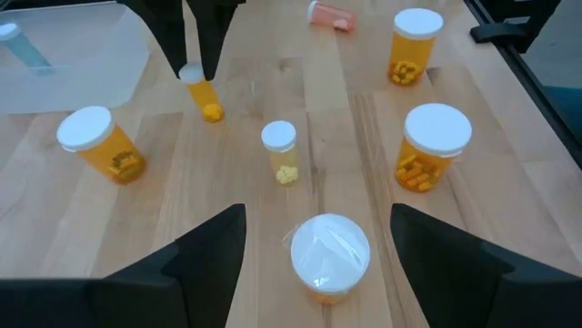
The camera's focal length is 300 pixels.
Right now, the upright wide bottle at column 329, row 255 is 6cm from the gripper tips.
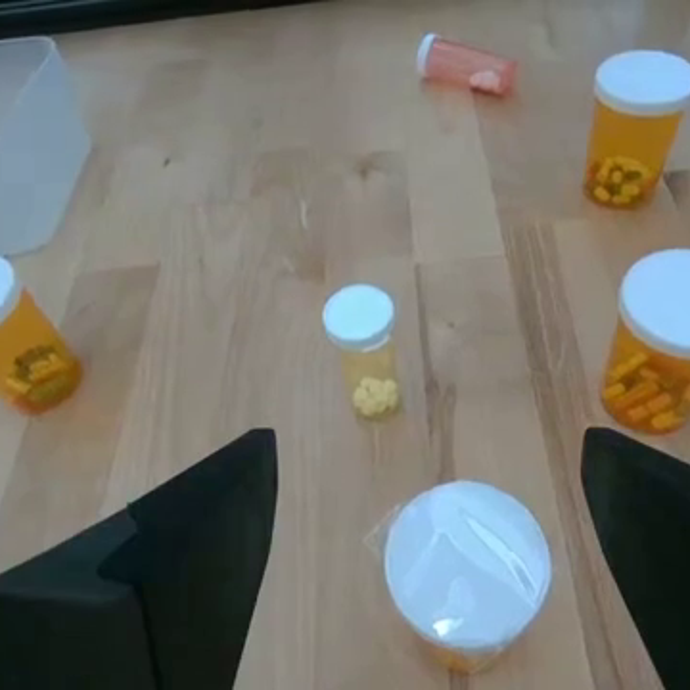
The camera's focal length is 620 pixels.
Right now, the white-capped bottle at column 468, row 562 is 7cm from the gripper tips.
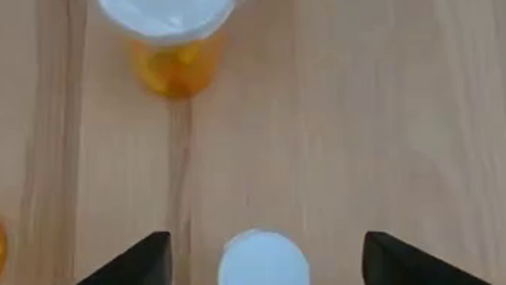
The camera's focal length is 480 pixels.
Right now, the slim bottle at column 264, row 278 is 3cm from the gripper tips.
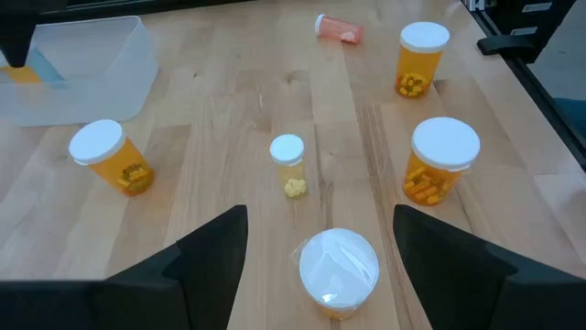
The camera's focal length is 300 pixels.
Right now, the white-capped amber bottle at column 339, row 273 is 7cm from the gripper tips.
